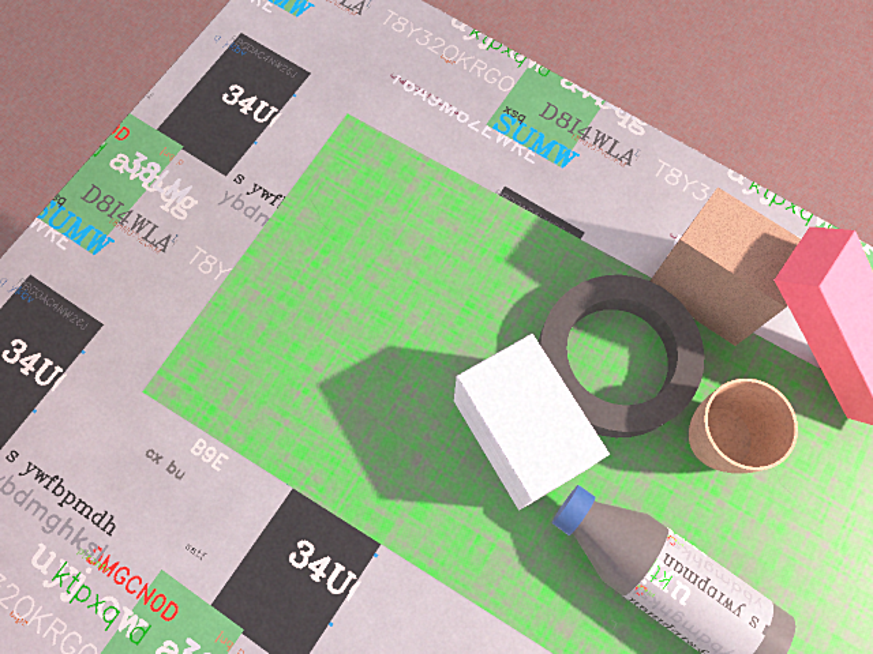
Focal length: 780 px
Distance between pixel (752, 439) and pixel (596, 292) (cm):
15
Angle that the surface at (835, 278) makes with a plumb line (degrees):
47
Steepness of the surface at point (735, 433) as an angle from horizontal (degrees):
0
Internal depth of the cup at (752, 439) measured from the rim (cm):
5
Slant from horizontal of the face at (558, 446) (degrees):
0
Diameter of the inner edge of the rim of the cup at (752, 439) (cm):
5
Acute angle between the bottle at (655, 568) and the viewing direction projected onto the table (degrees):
54
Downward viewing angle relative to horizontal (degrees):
73
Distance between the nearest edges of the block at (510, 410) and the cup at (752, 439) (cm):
7
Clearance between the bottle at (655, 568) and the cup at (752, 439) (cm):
5
